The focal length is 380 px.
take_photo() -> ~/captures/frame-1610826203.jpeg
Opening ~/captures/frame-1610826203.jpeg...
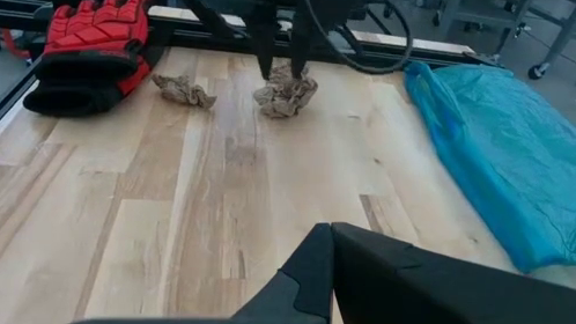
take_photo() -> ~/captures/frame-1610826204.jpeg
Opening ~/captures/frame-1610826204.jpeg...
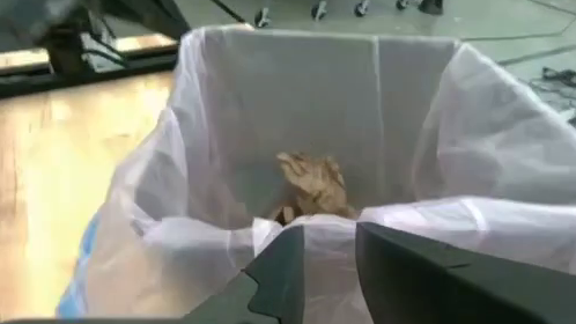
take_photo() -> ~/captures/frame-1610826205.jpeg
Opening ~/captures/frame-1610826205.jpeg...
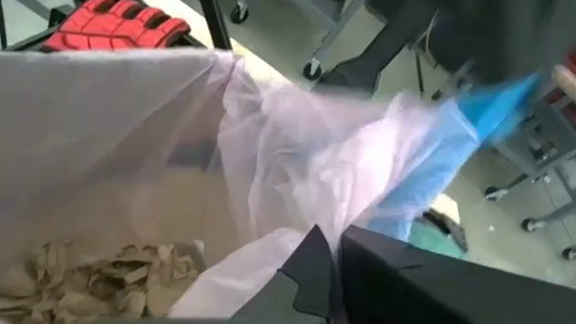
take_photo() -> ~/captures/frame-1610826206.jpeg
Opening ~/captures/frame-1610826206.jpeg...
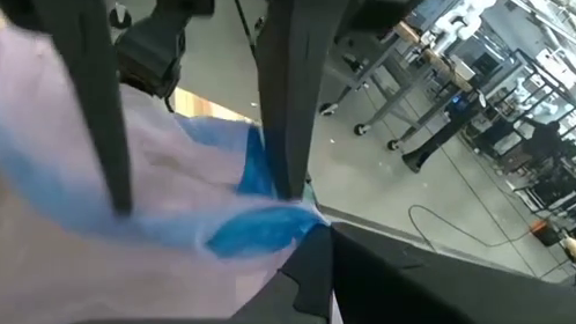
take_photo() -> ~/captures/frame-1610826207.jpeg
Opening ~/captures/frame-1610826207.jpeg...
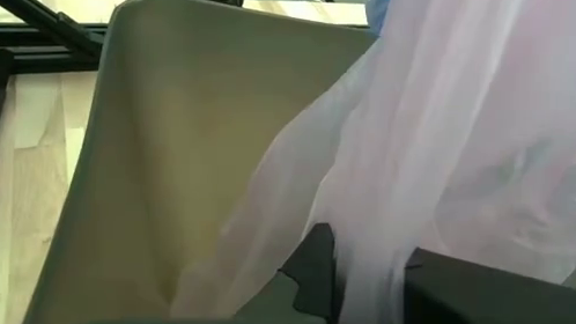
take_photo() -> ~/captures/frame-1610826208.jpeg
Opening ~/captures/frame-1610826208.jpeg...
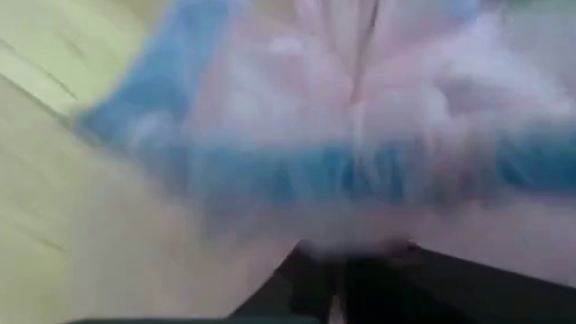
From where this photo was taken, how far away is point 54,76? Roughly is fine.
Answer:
0.17 meters
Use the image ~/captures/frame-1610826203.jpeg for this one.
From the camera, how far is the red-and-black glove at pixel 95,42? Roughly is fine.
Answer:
0.43 meters
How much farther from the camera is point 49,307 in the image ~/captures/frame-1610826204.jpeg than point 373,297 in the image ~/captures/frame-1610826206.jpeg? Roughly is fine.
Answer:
0.28 meters
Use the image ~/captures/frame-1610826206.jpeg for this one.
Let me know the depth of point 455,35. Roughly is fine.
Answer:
3.17 meters
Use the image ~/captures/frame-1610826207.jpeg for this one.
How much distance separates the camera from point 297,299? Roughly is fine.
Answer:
0.06 meters
